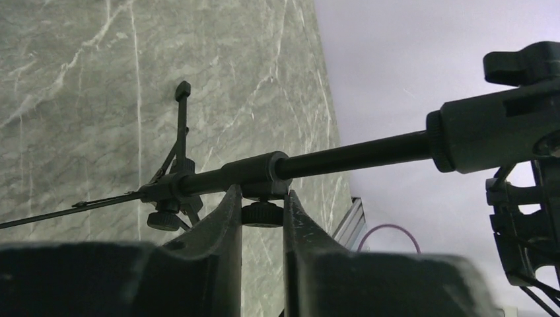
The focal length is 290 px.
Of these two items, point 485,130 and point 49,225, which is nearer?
point 485,130

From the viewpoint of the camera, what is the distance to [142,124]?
0.252 metres

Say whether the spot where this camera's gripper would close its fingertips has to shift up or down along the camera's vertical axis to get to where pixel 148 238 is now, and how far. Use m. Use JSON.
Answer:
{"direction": "down", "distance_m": 0.052}

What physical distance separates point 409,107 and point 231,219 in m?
0.539

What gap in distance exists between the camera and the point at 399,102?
21.86 inches

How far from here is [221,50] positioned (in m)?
0.333

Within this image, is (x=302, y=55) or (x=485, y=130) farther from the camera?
(x=302, y=55)

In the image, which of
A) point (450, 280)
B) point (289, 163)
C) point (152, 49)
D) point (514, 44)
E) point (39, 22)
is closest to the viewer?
point (450, 280)

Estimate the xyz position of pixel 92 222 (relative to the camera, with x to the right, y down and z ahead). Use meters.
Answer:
(-0.143, 0.048, 0.216)

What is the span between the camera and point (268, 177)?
0.445 ft

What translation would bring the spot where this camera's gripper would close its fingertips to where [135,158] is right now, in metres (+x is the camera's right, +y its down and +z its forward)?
(-0.118, -0.019, 0.096)

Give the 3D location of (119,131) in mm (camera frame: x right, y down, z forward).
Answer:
(-132, -24, 235)

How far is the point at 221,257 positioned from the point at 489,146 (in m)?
0.096

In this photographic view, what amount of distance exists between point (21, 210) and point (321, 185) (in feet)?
1.412

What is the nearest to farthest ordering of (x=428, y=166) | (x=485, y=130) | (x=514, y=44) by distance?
1. (x=485, y=130)
2. (x=514, y=44)
3. (x=428, y=166)

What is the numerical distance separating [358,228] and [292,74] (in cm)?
40.8

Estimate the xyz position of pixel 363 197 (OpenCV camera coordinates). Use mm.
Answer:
(204, 89, 690)

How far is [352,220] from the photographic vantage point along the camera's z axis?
65.0 cm

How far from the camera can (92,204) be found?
0.683 ft

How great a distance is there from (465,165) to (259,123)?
0.304 m

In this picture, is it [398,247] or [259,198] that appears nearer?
[259,198]

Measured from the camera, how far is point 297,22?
0.482m

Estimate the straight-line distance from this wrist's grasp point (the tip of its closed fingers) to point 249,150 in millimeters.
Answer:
225

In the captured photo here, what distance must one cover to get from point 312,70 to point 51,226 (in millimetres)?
441

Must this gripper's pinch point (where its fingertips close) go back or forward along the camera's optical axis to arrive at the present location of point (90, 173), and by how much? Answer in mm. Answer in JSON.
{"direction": "forward", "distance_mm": 67}

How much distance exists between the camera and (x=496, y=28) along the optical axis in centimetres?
43.7

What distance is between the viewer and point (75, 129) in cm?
20.9
